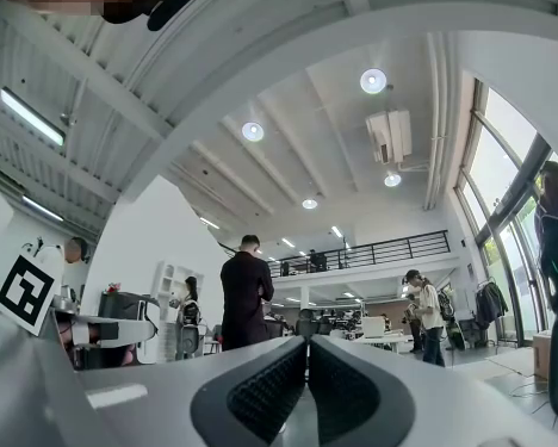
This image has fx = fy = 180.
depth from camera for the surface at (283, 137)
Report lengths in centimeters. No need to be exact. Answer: 537 centimeters.
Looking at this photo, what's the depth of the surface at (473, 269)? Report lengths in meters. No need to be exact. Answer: 2.66 meters.
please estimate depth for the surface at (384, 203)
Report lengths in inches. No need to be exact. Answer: 233 inches.
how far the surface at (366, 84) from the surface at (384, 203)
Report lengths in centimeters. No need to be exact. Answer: 432 centimeters.
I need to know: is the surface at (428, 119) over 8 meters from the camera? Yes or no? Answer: No.
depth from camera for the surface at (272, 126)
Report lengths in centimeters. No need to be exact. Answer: 510 centimeters.
